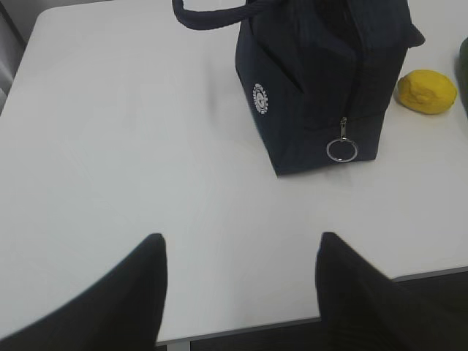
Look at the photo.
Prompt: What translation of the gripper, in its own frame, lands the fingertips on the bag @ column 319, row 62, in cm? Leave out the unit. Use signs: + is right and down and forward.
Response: [+6.8, -4.3, +21.5]

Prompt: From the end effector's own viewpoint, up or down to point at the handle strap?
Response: up

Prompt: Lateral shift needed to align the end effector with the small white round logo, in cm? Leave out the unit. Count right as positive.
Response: +2.6

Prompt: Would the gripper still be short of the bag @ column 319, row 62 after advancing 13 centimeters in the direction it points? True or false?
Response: True

